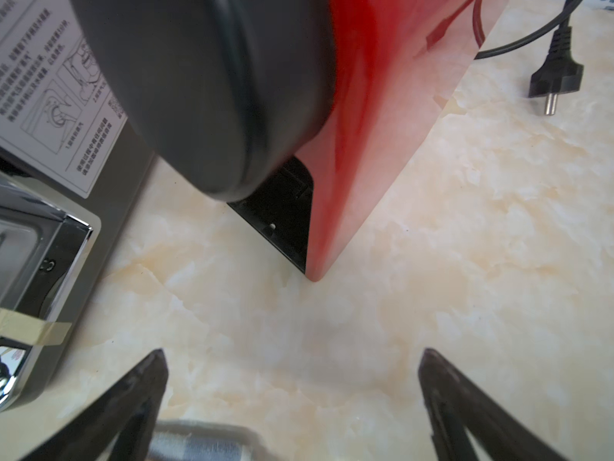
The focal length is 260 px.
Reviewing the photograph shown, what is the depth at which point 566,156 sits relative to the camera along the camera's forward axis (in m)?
0.268

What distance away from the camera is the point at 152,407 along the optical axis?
84 millimetres

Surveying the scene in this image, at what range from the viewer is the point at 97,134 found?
0.484 ft

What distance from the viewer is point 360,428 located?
0.580ft

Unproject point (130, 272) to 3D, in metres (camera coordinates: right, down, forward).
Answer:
(-0.134, 0.030, 0.189)

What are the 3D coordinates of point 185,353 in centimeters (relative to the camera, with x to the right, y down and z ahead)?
(-8.5, 7.9, 17.7)

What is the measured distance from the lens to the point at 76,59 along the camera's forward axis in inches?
4.92

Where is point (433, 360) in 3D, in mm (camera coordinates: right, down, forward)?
(43, 41, 93)

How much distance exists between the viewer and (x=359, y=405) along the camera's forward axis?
181 millimetres

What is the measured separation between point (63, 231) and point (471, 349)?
29.4 centimetres

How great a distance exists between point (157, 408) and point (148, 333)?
0.110 meters

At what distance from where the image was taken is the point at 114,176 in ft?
0.552

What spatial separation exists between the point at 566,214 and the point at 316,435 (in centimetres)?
27.7

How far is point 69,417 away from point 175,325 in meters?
0.077

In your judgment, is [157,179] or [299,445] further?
[157,179]

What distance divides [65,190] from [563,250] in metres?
0.370

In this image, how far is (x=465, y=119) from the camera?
27.1cm

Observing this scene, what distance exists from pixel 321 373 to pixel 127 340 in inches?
5.38

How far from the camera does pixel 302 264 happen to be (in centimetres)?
20.3

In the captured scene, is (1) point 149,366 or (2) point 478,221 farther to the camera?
(2) point 478,221

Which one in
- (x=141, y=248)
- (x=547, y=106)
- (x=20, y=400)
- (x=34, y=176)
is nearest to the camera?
(x=34, y=176)

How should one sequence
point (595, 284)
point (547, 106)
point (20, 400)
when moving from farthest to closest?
point (547, 106)
point (595, 284)
point (20, 400)

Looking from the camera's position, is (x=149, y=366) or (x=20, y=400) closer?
(x=149, y=366)
